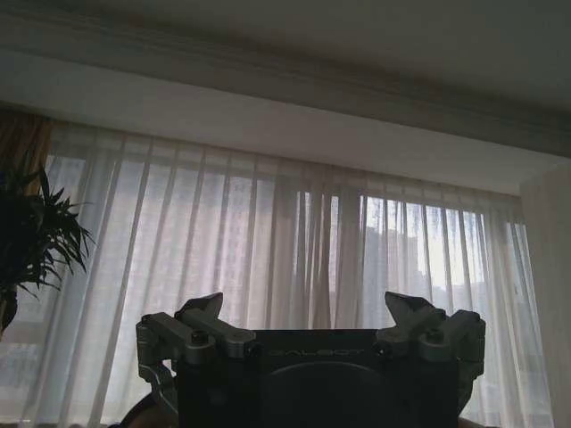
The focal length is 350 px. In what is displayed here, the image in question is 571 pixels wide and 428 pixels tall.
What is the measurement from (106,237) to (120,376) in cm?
87.7

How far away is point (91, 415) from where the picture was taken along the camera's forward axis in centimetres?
203.0

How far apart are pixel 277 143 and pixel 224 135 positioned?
358mm

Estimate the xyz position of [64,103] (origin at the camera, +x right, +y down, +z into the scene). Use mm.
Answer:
(-1321, -680, 2068)

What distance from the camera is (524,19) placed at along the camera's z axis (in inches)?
60.14

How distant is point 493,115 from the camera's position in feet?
6.852

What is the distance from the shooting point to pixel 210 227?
247.7cm

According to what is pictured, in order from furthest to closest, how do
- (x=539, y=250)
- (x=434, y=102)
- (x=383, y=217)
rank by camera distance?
(x=383, y=217) > (x=539, y=250) > (x=434, y=102)

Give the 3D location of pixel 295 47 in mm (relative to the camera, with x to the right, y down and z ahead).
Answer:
(42, -867, 1776)

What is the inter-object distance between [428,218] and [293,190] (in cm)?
116.1

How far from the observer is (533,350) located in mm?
2790

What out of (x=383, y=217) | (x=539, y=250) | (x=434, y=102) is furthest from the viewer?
(x=383, y=217)

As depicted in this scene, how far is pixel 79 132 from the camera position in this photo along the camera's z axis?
96.19 inches

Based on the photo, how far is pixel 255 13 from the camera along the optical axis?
5.224ft

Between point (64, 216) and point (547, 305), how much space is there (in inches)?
112.48

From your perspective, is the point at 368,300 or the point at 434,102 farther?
the point at 368,300

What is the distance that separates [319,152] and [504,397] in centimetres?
231.0

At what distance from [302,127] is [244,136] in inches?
16.68

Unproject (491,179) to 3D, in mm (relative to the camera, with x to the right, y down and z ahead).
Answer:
(1532, -292, 2632)

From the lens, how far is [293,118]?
200.1cm

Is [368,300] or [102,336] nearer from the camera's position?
[102,336]

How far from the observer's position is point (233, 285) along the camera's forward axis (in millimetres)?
2405
